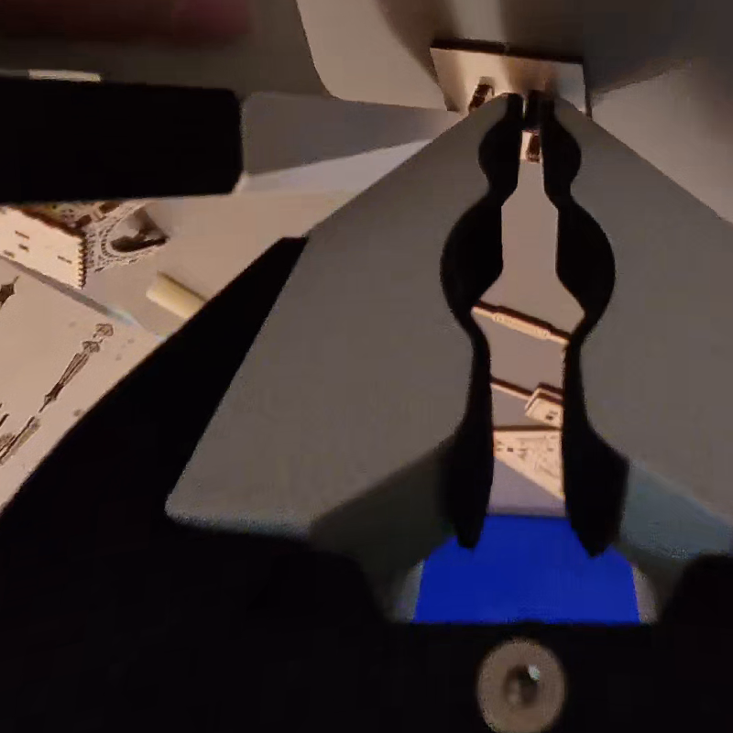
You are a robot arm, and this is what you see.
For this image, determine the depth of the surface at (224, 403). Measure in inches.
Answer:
3.2 inches
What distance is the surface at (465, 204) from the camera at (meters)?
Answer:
0.100 meters
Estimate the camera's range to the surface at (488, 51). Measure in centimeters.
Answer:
13.4 centimeters
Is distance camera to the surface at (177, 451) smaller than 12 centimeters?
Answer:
Yes
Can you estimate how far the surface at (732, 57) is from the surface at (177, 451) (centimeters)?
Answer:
10.7 centimeters
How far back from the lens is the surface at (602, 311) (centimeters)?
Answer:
8.3 centimeters
